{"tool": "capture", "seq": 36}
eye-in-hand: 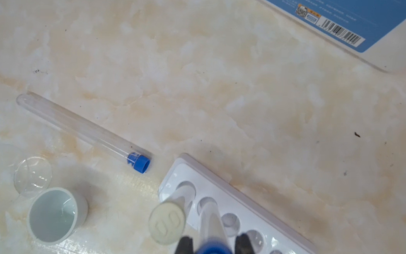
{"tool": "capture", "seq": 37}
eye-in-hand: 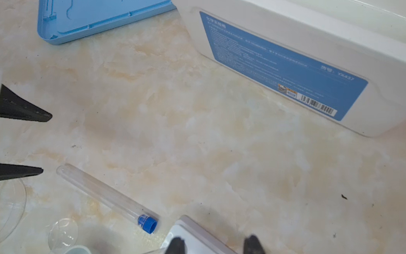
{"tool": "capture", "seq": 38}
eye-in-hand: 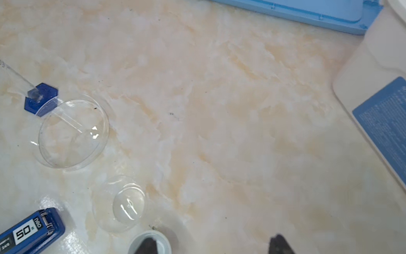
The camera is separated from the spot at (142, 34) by 15.0 in.
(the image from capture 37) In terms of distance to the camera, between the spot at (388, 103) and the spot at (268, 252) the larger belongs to the spot at (268, 252).
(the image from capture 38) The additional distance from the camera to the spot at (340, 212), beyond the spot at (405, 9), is 4.9 in.
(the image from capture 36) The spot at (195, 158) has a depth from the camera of 10.9 in.
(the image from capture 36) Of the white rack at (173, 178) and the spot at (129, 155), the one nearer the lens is the white rack at (173, 178).
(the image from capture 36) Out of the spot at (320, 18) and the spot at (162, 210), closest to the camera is the spot at (162, 210).
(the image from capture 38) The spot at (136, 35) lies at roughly 15.0 in from the camera.
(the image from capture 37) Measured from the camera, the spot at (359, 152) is 12.2 in away.
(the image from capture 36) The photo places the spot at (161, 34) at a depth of 11.8 in.
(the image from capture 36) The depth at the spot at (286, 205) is 10.5 in.
